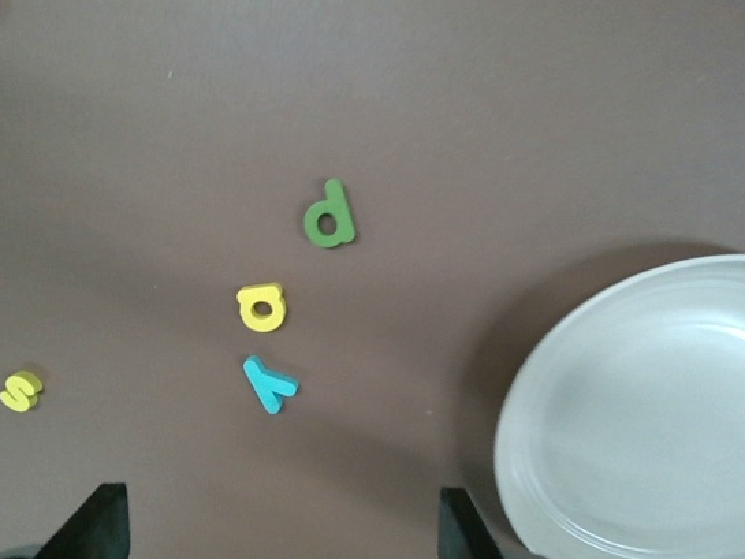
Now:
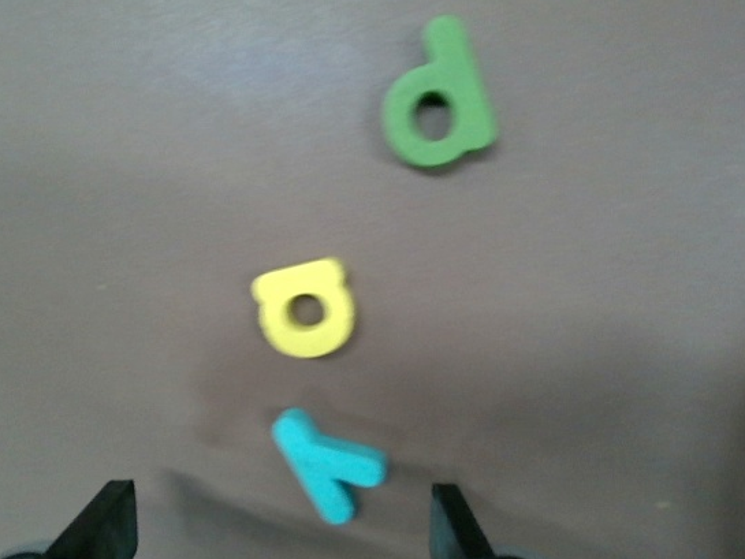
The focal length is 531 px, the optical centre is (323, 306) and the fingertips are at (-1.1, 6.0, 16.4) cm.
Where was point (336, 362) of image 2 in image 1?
[276, 335]
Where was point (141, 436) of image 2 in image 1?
[172, 365]
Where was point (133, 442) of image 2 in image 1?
[167, 367]
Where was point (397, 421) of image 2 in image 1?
[305, 365]
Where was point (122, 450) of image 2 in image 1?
[160, 372]
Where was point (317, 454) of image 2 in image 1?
[264, 379]
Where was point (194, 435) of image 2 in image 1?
[201, 364]
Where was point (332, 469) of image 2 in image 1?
[271, 386]
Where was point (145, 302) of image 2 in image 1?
[179, 296]
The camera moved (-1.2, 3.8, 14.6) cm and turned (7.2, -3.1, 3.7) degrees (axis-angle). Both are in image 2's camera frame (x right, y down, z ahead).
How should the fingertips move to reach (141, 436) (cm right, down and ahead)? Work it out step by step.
Match in image 1: (172, 365)
Lens distortion: small
With the camera's turn undone = (172, 365) rotated by (-7.2, 3.1, -3.7) degrees = (206, 441)
Disparity in x = 206 - 141 = 65 px
Pixels from centre = 206 - 323 = -117 px
Depth = (focal length × move right - pixels from centre × move ahead) / disparity = (531 × (-1.2) - (-117) × 14.6) / 65 = (-637.2 - (-1708.2)) / 65 = 1071 / 65 = 16.5 cm
Right of the camera = (x - centre x) × depth / focal length = (141 - 323) × 16.5 / 531 = -5.7 cm
Down from the camera = (y - centre y) × depth / focal length = (436 - 306) × 16.5 / 531 = 4.0 cm
Offset = (right, down, depth) - fingertips = (-5.7, 4.0, 16.5) - (-1.1, 6.0, 16.4) = (-4.6, -2.0, 0.1) cm
Would closing now pinch that exact spot? no
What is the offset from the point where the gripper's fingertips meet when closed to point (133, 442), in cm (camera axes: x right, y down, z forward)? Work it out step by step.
Match in image 1: (167, 367)
Lens distortion: small
With the camera's turn undone = (167, 367) rotated by (-7.2, 3.1, -3.7) degrees = (201, 444)
Disparity in x = 201 - 133 = 68 px
Pixels from centre = 201 - 323 = -122 px
Depth = (focal length × move right - pixels from centre × move ahead) / disparity = (531 × (-1.2) - (-122) × 14.6) / 68 = (-637.2 - (-1781.2)) / 68 = 1144 / 68 = 16.8 cm
Right of the camera = (x - centre x) × depth / focal length = (133 - 323) × 16.8 / 531 = -6.0 cm
Down from the camera = (y - centre y) × depth / focal length = (442 - 306) × 16.8 / 531 = 4.3 cm
Offset = (right, down, depth) - fingertips = (-6.0, 4.3, 16.8) - (-1.1, 6.0, 16.4) = (-4.9, -1.7, 0.4) cm
Would closing now pinch that exact spot? maybe
